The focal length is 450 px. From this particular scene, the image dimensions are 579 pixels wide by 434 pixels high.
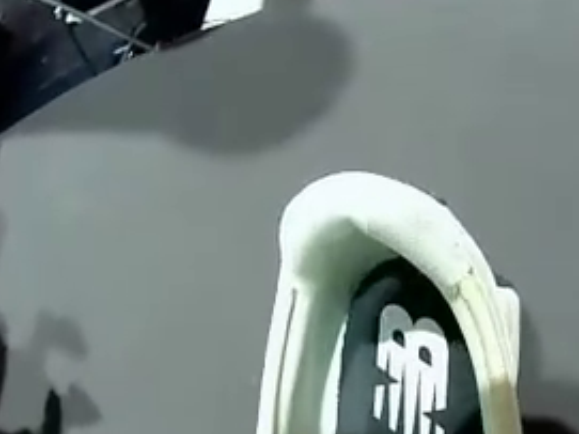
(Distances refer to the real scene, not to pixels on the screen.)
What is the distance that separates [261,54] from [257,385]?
232 millimetres

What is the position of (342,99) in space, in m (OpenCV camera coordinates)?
(0.030, -0.074, 0.277)

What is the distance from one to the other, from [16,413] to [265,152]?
282 mm

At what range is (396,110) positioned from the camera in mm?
259

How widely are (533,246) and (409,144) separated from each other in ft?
0.292

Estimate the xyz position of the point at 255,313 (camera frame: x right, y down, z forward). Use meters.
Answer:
(-0.019, 0.051, 0.241)

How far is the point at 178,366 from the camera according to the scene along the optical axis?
24.7cm

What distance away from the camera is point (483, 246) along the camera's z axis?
0.679 feet

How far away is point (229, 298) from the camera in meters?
0.251

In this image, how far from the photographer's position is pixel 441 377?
15.3 cm

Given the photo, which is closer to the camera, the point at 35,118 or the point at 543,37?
the point at 543,37

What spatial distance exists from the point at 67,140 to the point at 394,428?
1.253 ft

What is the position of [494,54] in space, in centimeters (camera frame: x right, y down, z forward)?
(12.0, -10.9, 25.3)

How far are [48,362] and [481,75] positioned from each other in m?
0.355

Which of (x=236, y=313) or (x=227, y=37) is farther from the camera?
(x=227, y=37)

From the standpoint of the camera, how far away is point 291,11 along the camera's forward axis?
337mm

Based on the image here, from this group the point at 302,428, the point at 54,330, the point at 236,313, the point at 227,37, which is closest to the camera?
the point at 302,428

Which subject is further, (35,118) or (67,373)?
(35,118)

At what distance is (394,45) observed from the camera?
28.2 centimetres

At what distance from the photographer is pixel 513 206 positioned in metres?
0.209

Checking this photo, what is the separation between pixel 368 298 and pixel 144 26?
5.045ft

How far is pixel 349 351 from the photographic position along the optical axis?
17.4cm

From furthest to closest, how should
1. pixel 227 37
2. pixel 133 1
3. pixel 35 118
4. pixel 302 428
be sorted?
pixel 133 1 > pixel 35 118 > pixel 227 37 > pixel 302 428
